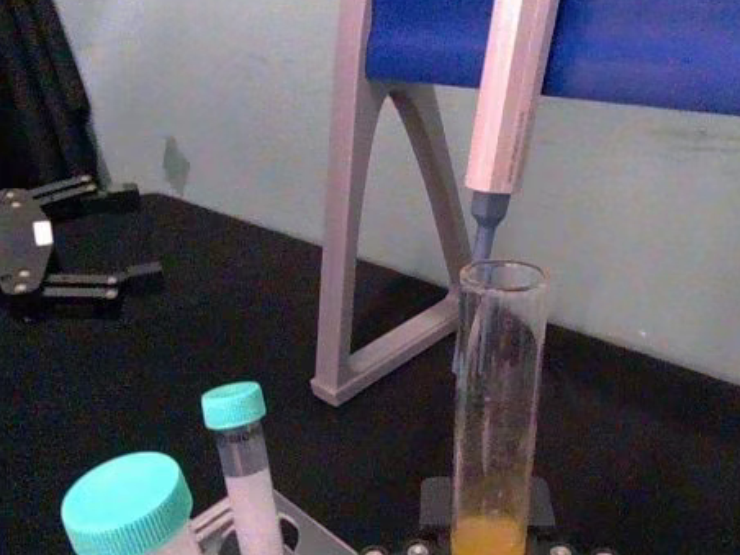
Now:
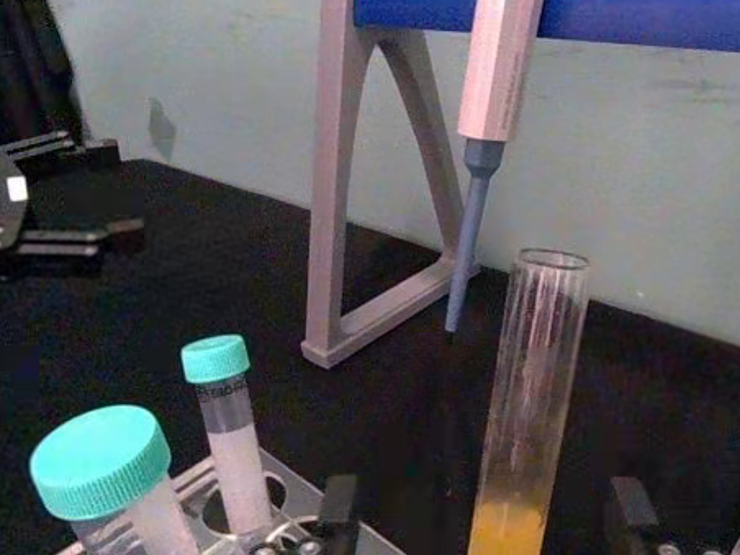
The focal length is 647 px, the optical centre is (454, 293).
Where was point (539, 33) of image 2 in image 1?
[543, 91]
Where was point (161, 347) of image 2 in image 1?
[179, 389]
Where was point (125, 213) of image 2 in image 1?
[144, 254]
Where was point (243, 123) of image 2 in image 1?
[255, 162]
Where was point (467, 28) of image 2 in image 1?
[474, 85]
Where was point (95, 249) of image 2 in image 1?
[116, 292]
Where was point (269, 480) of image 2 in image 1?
[283, 522]
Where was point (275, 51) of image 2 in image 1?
[289, 94]
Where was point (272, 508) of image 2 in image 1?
[285, 549]
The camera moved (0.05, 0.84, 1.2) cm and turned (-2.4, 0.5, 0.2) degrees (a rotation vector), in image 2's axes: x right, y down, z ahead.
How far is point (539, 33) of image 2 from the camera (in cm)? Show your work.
Same point in image 1: (543, 91)
Lens distortion: small
Without the rotation = (543, 91) rotated by (2.4, -0.5, -0.2) degrees = (538, 61)
Shift in y = 61 - 33 = 28 px
Pixels from centre = 61 - 293 = -232 px
Depth = (focal length * move down - pixels from centre * move ahead) / shift = (647 * 0.84 - (-232) * 1.2) / 28 = (543.48 - (-278.4)) / 28 = 821.88 / 28 = 29.4 cm
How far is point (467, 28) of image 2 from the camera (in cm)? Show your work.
Same point in image 1: (474, 85)
Lens distortion: small
Without the rotation = (474, 85) rotated by (2.4, -0.5, -0.2) degrees = (468, 55)
Shift in y = 55 - 28 = 27 px
Pixels from centre = 55 - 293 = -238 px
Depth = (focal length * move down - pixels from centre * move ahead) / shift = (647 * 0.84 - (-238) * 1.2) / 27 = (543.48 - (-285.6)) / 27 = 829.08 / 27 = 30.7 cm
